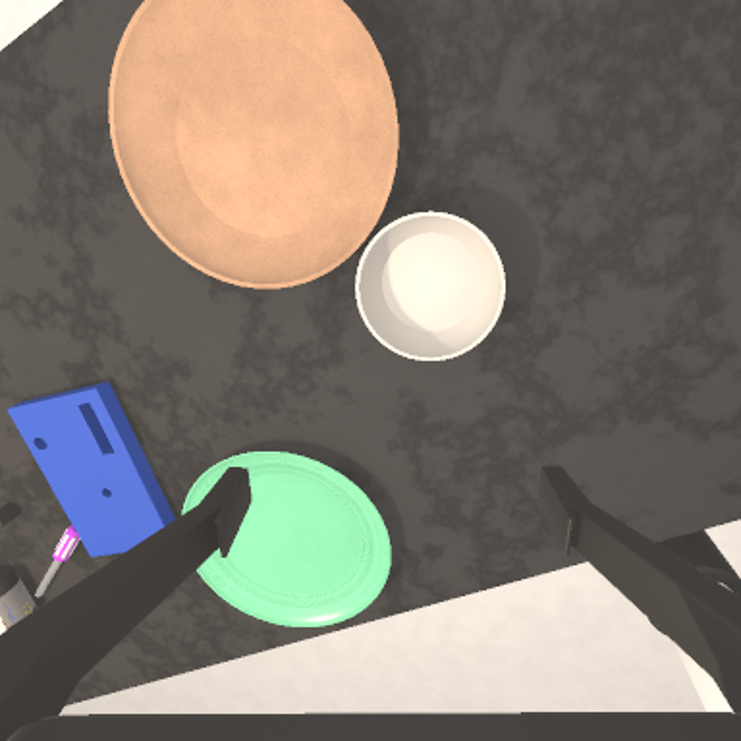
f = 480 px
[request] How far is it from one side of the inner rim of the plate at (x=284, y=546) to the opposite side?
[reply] 21.2 cm.
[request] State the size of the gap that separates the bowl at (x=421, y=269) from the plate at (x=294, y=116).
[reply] 0.5 cm.
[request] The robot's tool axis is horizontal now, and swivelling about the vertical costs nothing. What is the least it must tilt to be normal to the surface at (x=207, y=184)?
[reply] 90 deg.
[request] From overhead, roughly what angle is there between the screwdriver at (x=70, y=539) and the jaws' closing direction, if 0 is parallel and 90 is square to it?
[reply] 53 deg.
